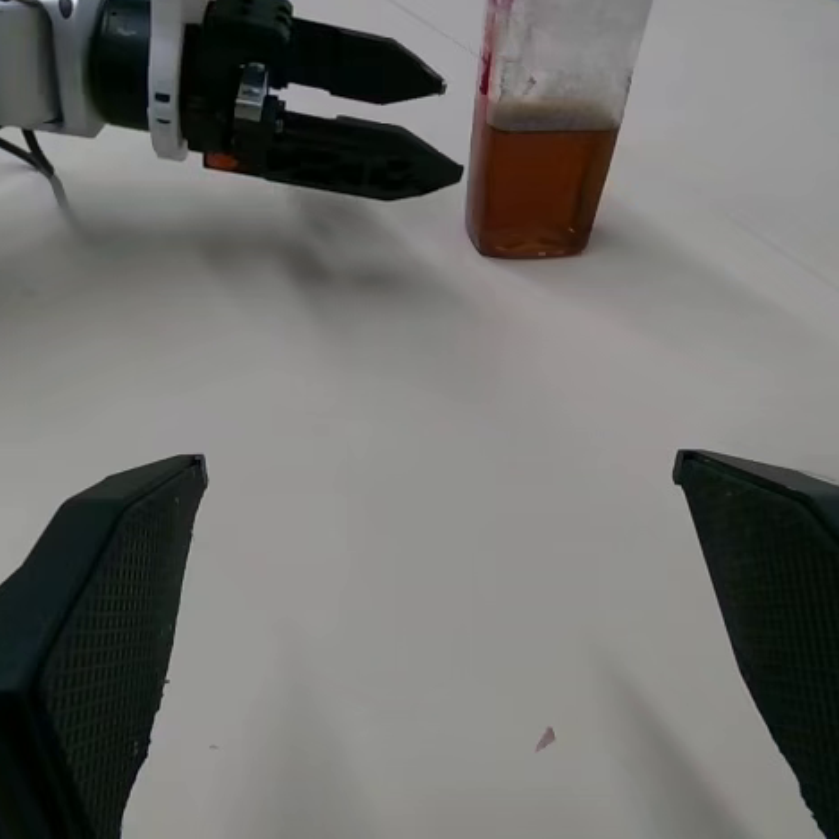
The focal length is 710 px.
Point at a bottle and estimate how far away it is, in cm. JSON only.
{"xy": [562, 38], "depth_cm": 26.2}
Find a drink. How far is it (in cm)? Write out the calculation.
Position in the image: (542, 160)
Endpoints: (538, 257), (546, 110)
Span in pixels = √((546 − 538)² + (257 − 110)²) = 147 px
Physical span ≈ 6.4 cm
Depth = focal length × physical span / span in pixels = 710 × 6.4 / 147 = 30.9 cm
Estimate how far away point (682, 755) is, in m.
0.170
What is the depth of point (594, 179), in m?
0.304
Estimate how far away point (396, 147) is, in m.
0.270
